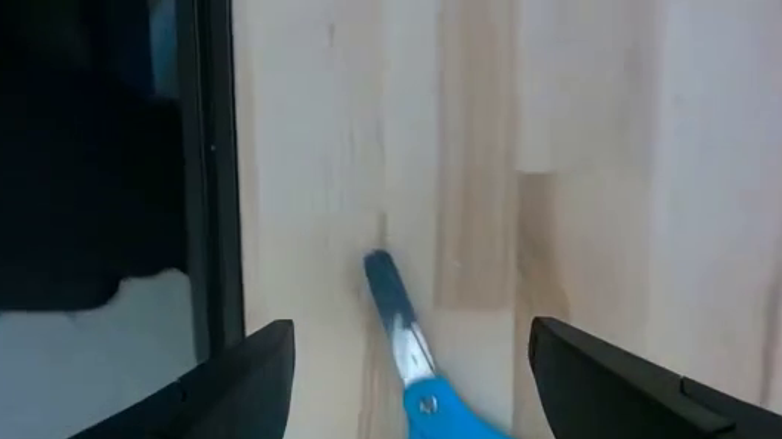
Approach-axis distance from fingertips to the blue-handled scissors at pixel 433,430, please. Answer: about 0.042 meters
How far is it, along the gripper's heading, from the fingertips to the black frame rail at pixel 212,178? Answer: about 0.078 meters
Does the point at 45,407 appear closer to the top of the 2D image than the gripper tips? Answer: no
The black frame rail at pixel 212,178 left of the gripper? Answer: yes
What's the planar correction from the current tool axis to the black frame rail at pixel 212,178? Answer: 0.071 meters left; 0.024 meters up
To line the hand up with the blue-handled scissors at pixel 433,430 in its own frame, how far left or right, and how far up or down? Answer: 0.009 meters right; 0.058 meters down
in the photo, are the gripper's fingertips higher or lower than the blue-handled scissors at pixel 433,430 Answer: higher
